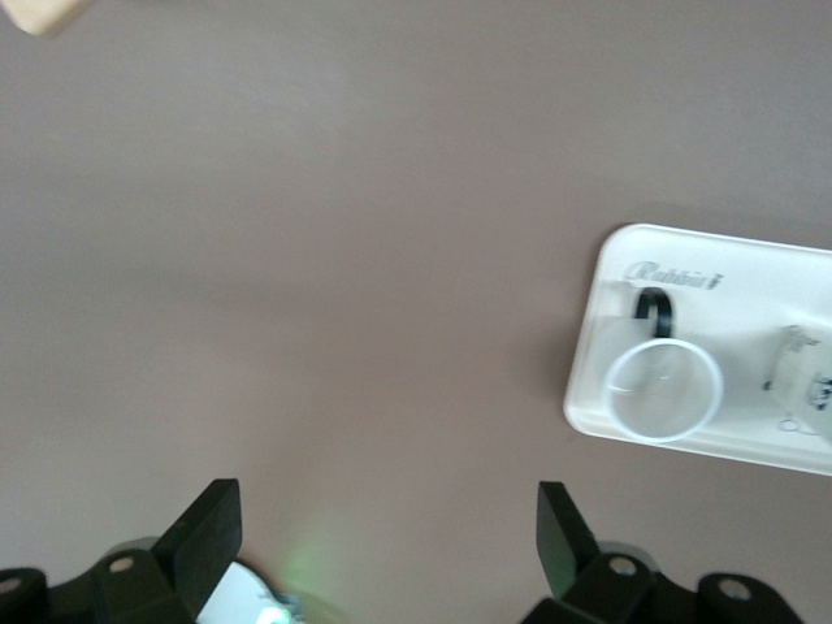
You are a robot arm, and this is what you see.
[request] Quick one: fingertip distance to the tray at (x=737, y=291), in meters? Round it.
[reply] 0.45 meters
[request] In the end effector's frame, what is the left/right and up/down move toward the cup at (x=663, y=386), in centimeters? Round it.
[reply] 26 centimeters right; 4 centimeters down
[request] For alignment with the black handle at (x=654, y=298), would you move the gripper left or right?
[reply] Right
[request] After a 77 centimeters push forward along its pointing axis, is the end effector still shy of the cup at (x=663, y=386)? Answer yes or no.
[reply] No
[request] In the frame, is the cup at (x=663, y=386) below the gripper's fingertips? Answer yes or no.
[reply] No
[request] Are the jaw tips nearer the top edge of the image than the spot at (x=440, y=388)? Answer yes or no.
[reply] No
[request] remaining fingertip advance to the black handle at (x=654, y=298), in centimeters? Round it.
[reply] 28 centimeters
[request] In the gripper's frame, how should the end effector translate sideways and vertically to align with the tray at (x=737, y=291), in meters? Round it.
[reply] 0.31 meters right; 0.06 meters up
